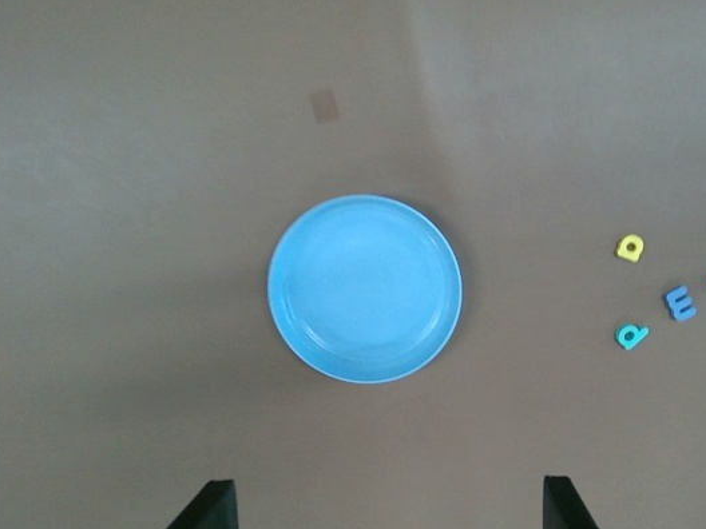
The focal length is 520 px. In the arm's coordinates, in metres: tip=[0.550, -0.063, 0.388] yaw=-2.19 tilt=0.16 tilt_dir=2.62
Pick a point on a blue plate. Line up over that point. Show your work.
Blue plate: pixel (363, 282)
Where the gripper would land: (409, 259)
Offset right in the picture ≈ -0.050 m
Offset up in the picture ≈ -0.025 m
Picture right, in the arm's axes = (cos(yaw), sin(yaw)) = (cos(-2.19), sin(-2.19)) = (-0.580, -0.814)
Picture up, in the arm's axes = (-sin(yaw), cos(yaw)) = (0.814, -0.580)
Move = offset right × picture right + offset up × picture up = -0.050 × (-0.580, -0.814) + (-0.025) × (0.814, -0.580) = (0.009, 0.055) m
New position = tip + move = (0.550, -0.063) + (0.009, 0.055) = (0.559, -0.008) m
Distance to move = √(0.009² + 0.055²) = 0.056 m
Lined up already (within 0.02 m)? 0.056 ≥ 0.02, so no
